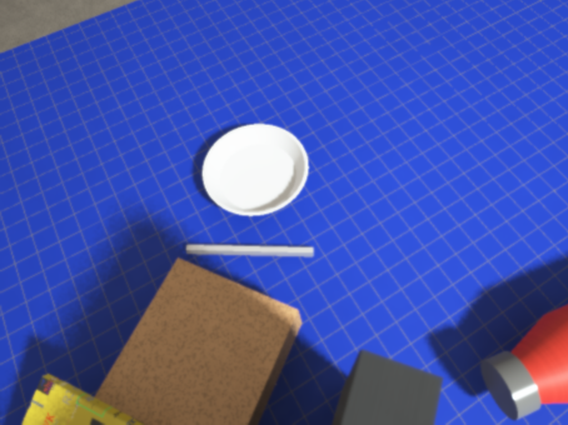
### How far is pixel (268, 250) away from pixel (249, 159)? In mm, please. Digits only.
72

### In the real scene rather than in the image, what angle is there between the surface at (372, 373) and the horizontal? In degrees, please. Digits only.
0

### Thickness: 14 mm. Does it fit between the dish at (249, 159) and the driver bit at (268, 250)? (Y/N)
Y.

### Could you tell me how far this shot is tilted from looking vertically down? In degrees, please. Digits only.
25

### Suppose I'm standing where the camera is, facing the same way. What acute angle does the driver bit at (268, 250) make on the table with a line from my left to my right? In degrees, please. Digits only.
4

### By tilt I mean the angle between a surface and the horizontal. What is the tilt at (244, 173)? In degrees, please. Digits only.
0

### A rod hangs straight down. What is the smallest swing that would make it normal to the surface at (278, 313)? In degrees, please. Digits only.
0

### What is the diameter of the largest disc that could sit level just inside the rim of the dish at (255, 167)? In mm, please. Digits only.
68

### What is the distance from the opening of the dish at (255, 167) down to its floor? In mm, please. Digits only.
12

